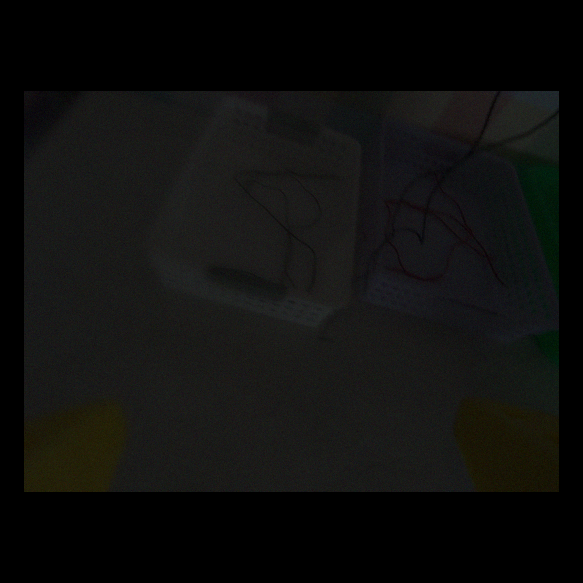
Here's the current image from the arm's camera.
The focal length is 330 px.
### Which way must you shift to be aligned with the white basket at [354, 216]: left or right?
Right

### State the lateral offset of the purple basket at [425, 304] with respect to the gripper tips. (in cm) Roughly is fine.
18 centimeters to the right

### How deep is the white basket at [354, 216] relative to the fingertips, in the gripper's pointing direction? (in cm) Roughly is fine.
33 centimeters

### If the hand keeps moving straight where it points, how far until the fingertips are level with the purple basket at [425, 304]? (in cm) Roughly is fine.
30 centimeters

